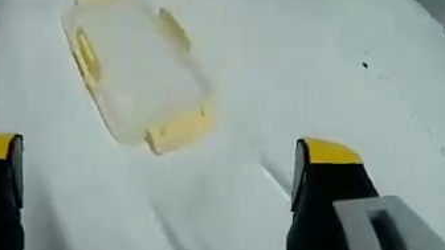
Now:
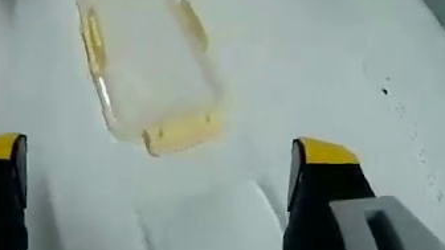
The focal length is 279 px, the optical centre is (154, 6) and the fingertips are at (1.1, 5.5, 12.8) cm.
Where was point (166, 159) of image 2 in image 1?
[170, 155]
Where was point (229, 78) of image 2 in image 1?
[216, 75]
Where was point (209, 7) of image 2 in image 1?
[188, 14]
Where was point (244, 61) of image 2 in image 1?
[227, 58]
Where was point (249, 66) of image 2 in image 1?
[233, 62]
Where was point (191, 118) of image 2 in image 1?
[187, 114]
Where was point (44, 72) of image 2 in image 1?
[40, 90]
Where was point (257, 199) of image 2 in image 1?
[264, 179]
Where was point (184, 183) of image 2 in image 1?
[191, 174]
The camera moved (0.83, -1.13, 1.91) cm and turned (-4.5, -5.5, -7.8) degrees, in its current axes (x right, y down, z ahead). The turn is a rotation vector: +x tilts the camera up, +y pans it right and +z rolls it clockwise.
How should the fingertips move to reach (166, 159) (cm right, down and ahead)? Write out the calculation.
Same point in image 1: (170, 155)
Lens distortion: significant, but it mostly cancels in the depth
Corrected for the turn = (170, 155) rotated by (4.5, 5.5, 7.8) degrees = (178, 131)
Disparity in y = 131 − 159 = -28 px
Pixels from centre = 131 − 6 = 125 px
Depth = (focal length × move down − pixels from centre × move ahead) / disparity = (279 × (-1.13) − 125 × 1.91) / (-28) = (-315.27 − 238.75) / (-28) = -554.02 / (-28) = 19.8 cm
Right of the camera ≈ 0.9 cm
Down from the camera ≈ 12.2 cm
Offset = (right, down, depth) − fingertips = (0.9, 12.2, 19.8) − (1.1, 5.5, 12.8) = (-0.2, 6.7, 7.0) cm
Between the fingers? no
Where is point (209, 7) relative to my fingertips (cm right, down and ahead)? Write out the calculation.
Same point in image 1: (188, 14)
Lens distortion: too large to triangulate
Estimated depth ≈ 33.0 cm
Right of the camera = (x − centre x) × depth / focal length = (209 − 154) × 33.0 / 279 = 6.5 cm
Down from the camera = (y − centre y) × depth / focal length = (7 − 6) × 33.0 / 279 = 0.1 cm
Offset = (right, down, depth) − fingertips = (6.5, 0.1, 33.0) − (1.1, 5.5, 12.8) = (5.4, -5.4, 20.2) cm
Between the fingers? no
